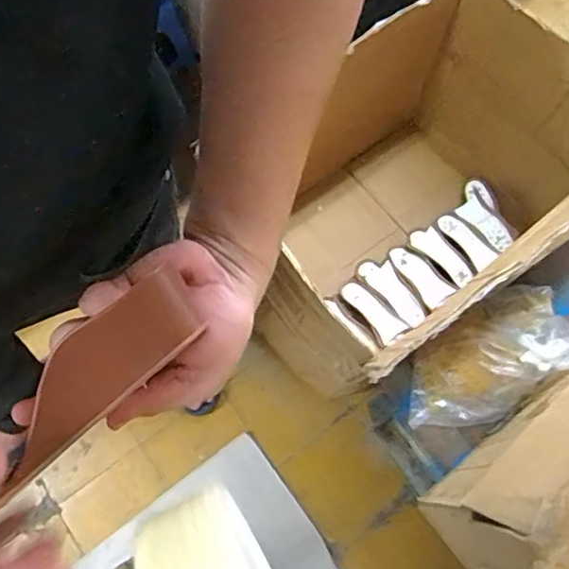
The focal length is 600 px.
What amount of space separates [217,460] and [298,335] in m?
0.405

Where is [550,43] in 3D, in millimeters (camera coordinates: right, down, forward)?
(458, -417, 1032)

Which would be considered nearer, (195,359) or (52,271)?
(195,359)

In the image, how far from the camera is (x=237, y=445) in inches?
51.15

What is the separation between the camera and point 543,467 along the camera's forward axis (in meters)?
0.706

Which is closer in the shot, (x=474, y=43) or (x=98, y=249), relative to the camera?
(x=98, y=249)

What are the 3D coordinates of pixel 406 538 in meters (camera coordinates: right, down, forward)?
(0.257, 0.534, 1.339)

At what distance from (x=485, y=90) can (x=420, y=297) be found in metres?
0.455

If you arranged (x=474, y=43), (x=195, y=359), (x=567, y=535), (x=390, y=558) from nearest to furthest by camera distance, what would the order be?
1. (x=195, y=359)
2. (x=567, y=535)
3. (x=474, y=43)
4. (x=390, y=558)

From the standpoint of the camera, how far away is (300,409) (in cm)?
131.5

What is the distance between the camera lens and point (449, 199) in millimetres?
1451

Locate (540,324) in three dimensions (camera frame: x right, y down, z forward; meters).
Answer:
(0.396, 0.060, 0.964)

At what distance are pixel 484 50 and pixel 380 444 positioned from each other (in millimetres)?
790

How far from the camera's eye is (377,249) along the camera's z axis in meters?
1.406

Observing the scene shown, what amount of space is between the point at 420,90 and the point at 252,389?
2.492ft

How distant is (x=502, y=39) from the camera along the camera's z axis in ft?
3.586

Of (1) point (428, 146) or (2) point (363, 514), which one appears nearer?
(2) point (363, 514)

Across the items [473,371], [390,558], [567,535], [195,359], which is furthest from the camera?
[390,558]

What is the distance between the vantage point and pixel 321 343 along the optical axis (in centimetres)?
98.8

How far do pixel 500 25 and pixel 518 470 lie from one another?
77.1 cm

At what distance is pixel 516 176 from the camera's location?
1.313m

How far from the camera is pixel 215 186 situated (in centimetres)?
41.1

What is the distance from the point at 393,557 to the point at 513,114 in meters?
0.950
